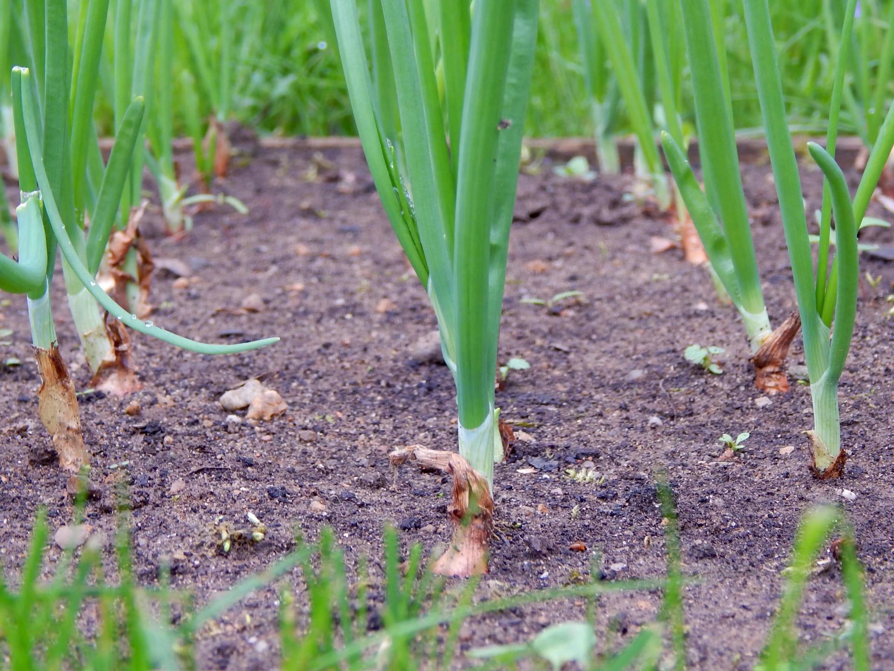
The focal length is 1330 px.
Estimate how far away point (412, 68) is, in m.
0.482
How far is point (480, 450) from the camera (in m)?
0.491
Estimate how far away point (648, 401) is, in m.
0.634
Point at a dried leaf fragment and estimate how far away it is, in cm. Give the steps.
Position in the image: (458, 510)
Edges: (437, 450), (481, 573)
Size in pixels = √((481 − 437)² + (573 − 450)²) = 131 px
Physical size ≈ 4.7 cm
Distance from the camera = focal length × physical size / size in pixels = 1330 × 4.7 / 131 = 47.7 cm
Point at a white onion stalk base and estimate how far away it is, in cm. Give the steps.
Position in the image: (825, 424)
Edges: (824, 375), (826, 470)
Size in pixels = √((826 − 824)² + (470 − 375)²) = 95 px
Physical size ≈ 3.8 cm
Distance from the camera = focal length × physical size / size in pixels = 1330 × 3.8 / 95 = 53.2 cm
